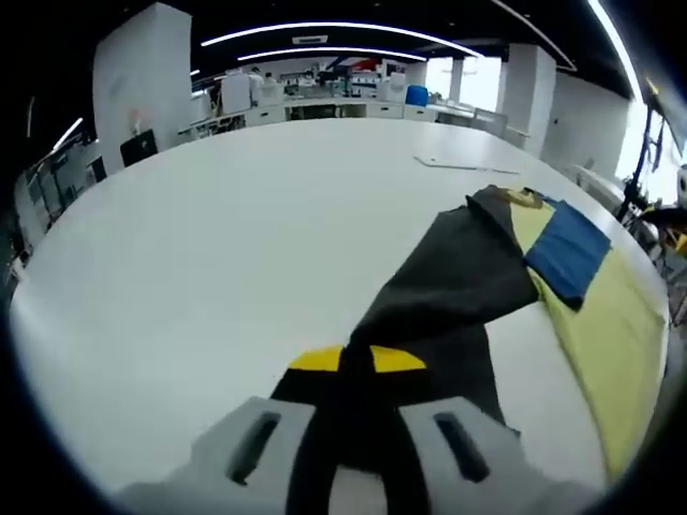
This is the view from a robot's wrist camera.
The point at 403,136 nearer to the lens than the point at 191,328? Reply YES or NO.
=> NO
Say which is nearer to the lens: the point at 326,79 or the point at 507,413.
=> The point at 507,413
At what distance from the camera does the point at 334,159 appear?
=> Approx. 15.1 inches
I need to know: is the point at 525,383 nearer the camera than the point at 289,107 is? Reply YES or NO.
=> YES
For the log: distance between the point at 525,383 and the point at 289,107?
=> Approx. 92.1 inches
